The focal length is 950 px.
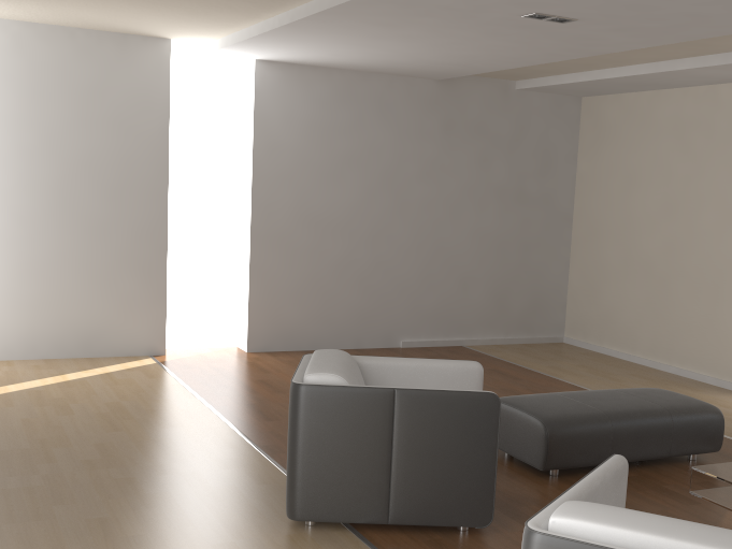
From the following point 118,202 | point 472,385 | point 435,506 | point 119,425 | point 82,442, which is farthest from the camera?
point 118,202

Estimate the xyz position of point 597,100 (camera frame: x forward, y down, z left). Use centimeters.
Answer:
(937, -172, -228)

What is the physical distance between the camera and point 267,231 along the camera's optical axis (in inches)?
331

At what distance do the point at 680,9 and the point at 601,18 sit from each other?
0.53 meters

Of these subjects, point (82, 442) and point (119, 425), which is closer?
point (82, 442)

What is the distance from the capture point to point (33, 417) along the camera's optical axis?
19.5 feet

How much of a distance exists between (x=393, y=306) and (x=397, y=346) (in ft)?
1.26

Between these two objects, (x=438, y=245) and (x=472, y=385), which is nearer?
(x=472, y=385)

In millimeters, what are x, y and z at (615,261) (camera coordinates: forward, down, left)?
(9069, -127, -2405)

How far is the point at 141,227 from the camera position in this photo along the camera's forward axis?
7.98 m

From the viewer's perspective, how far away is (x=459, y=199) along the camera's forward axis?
30.0ft

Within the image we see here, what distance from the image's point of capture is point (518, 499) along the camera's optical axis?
4678 millimetres

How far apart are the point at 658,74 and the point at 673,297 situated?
6.58 ft

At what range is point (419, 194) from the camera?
29.4 ft

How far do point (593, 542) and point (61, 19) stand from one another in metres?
6.24

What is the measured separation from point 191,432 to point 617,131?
17.5 feet

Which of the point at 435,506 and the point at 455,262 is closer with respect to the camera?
the point at 435,506

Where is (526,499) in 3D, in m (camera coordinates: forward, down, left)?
(4.68, 1.12, -0.80)

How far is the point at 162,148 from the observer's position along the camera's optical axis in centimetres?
799

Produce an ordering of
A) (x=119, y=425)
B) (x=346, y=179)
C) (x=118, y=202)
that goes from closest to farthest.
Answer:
(x=119, y=425)
(x=118, y=202)
(x=346, y=179)

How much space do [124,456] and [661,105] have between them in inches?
226

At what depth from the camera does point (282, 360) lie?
26.7 ft

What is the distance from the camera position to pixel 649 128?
8651 millimetres
